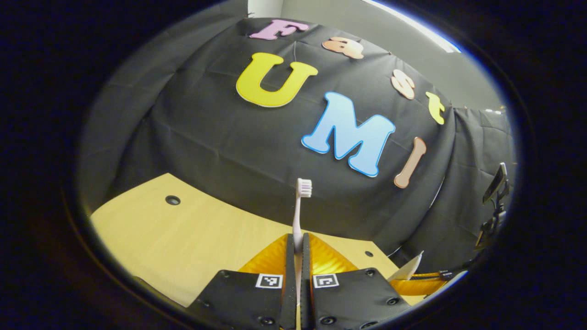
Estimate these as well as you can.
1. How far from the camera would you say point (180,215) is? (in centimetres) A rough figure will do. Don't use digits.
Thirty-five centimetres
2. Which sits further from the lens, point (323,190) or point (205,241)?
Point (323,190)
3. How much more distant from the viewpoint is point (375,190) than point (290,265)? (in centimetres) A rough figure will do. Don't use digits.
Sixty-two centimetres
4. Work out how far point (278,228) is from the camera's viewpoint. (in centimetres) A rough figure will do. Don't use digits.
Fifty-nine centimetres
